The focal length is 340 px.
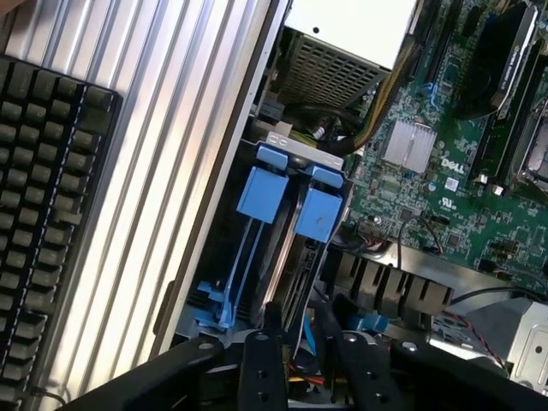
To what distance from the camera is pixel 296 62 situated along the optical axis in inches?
8.15

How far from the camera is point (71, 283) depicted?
0.329 m

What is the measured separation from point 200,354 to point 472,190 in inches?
13.49

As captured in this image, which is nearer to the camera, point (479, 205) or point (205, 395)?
point (205, 395)

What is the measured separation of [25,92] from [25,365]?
0.784 feet

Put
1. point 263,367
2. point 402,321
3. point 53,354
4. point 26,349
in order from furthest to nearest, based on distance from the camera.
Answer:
point 53,354, point 26,349, point 402,321, point 263,367

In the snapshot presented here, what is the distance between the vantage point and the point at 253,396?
76mm

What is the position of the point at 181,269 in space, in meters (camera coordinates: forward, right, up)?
(0.168, -0.046, -0.030)

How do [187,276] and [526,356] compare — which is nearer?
[187,276]

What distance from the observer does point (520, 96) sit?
0.320 m

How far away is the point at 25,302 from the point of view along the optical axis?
11.81 inches

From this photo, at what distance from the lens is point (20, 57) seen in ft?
1.016

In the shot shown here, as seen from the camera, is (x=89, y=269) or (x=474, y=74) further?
(x=89, y=269)

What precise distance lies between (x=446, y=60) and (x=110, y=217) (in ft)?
1.214

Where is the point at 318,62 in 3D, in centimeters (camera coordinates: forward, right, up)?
(19.5, 2.6, 8.6)

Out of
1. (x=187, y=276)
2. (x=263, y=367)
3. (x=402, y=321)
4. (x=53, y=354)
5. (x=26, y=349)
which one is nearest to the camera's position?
(x=263, y=367)

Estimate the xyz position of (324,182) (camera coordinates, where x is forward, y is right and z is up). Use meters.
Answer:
(0.185, 0.028, 0.015)

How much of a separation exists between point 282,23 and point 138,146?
0.212 meters

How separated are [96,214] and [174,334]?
0.645 ft

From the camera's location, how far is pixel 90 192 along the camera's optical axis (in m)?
0.307

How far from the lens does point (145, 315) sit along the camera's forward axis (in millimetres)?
339

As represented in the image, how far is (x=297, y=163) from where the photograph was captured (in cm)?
19.6
